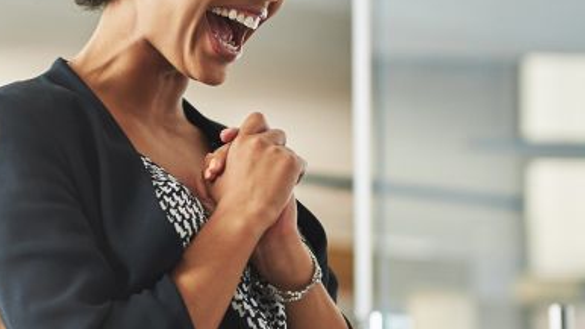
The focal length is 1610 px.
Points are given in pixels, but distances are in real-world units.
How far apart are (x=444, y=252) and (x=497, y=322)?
9.6 inches

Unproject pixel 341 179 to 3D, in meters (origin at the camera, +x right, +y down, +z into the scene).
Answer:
(0.14, 0.04, 4.62)

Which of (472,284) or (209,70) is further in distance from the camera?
(472,284)

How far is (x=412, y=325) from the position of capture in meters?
4.42

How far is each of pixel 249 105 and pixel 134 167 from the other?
121 inches

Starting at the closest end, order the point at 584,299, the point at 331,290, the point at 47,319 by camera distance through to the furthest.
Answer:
the point at 47,319
the point at 331,290
the point at 584,299

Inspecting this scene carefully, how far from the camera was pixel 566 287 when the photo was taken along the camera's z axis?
4426 millimetres

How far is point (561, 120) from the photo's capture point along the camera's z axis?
14.9ft

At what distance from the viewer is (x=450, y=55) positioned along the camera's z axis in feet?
14.9

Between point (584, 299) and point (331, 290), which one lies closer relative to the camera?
point (331, 290)

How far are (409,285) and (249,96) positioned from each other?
70 cm

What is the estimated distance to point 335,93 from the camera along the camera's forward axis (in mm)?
4657

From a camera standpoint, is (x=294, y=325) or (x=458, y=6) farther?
(x=458, y=6)

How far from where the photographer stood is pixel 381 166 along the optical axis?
455 cm

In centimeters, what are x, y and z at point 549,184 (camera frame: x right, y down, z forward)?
(72, 5, 450)

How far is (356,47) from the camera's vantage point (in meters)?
4.64

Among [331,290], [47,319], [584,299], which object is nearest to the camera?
[47,319]

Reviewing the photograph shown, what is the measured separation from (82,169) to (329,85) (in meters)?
3.19

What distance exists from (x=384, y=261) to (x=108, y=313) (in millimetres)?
3148

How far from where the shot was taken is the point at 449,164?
4476 mm

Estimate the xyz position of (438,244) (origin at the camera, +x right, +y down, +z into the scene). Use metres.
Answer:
(0.41, 0.22, 4.48)

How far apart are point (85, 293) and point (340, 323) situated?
341 mm

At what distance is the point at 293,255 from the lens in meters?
1.57
